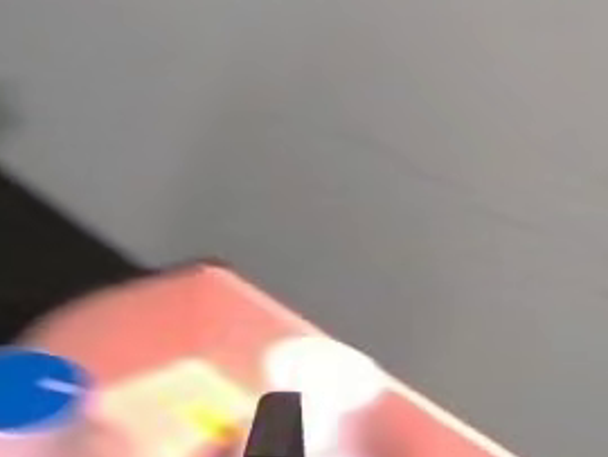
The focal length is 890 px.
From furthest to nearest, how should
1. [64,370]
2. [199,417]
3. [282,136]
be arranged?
[282,136] → [199,417] → [64,370]

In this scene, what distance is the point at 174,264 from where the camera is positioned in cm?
72.7

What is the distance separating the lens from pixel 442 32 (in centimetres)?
51.3

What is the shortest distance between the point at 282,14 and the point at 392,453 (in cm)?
31.8

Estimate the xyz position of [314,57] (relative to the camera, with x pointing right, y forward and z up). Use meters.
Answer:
(0.007, 0.588, 0.114)

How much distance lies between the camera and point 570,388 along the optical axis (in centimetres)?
49.7

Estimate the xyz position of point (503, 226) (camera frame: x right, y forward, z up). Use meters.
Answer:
(0.115, 0.508, 0.001)

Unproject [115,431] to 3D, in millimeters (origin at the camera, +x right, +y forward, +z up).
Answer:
(-83, 426, -90)

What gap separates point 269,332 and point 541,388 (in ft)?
0.56

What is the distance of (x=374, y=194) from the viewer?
571 mm

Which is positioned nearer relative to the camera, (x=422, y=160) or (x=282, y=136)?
(x=422, y=160)

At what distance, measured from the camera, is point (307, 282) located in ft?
2.06

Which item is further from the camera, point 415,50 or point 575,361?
point 415,50

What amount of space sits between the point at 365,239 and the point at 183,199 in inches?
7.23

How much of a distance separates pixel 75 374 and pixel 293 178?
11.43 inches

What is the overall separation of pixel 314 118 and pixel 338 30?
0.208 ft

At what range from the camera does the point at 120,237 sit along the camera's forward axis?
2.540 ft

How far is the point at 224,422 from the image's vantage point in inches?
17.46

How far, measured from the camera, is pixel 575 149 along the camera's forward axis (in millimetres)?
466

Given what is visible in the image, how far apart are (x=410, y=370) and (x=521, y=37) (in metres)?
0.23

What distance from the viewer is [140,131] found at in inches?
28.75

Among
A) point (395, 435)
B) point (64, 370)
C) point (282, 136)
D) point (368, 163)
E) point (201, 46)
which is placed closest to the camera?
point (64, 370)

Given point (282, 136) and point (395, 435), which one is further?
point (282, 136)
